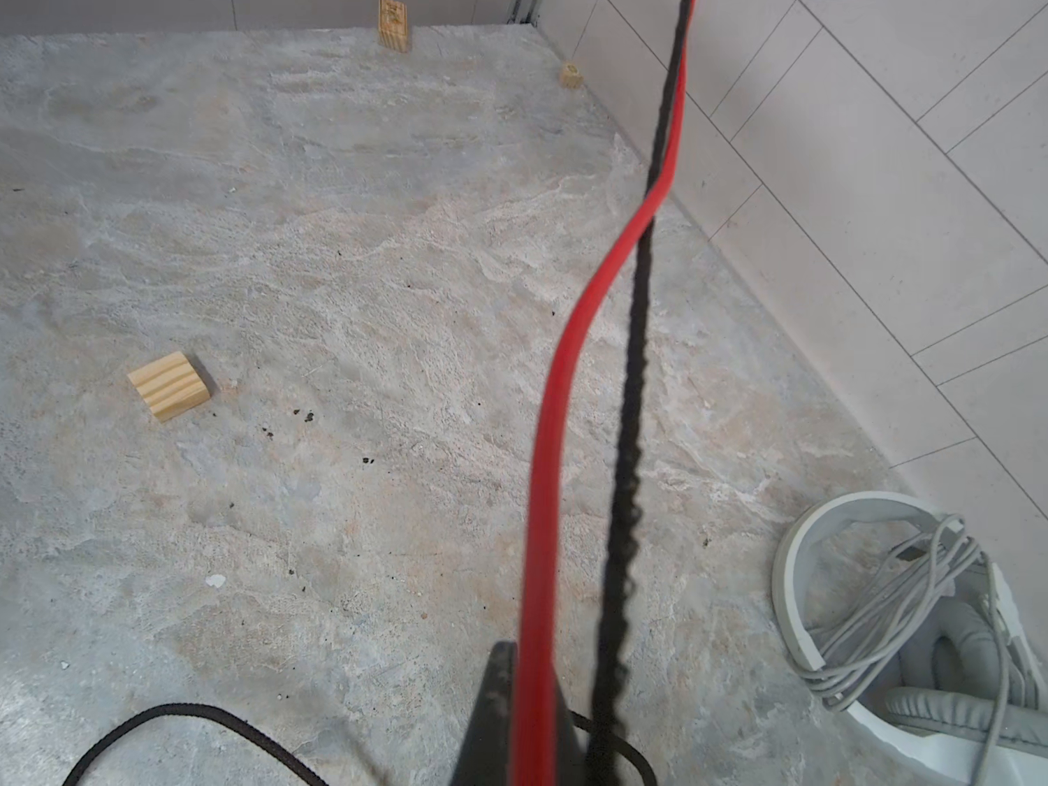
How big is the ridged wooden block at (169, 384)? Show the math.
Physical size ~ 3.3 cm
Endpoints: (157, 360), (183, 411)
Size in the image = sqrt((183 - 157)**2 + (411 - 360)**2) = 57 px
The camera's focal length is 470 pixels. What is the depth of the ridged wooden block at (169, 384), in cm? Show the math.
Distance from the camera = focal length * physical size / size in the image = 470 * 3.3 / 57 = 27.2 cm
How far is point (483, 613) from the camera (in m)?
0.306
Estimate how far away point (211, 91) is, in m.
0.398
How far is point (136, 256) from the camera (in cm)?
31.9
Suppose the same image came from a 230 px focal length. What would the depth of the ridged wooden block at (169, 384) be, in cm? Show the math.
Distance from the camera = focal length * physical size / size in the image = 230 * 3.3 / 57 = 13.3 cm
